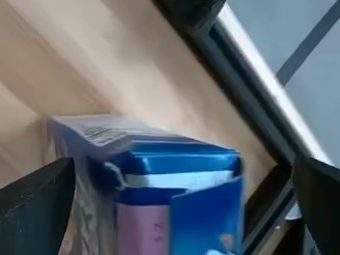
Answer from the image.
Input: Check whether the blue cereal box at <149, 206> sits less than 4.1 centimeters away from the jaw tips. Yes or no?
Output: yes
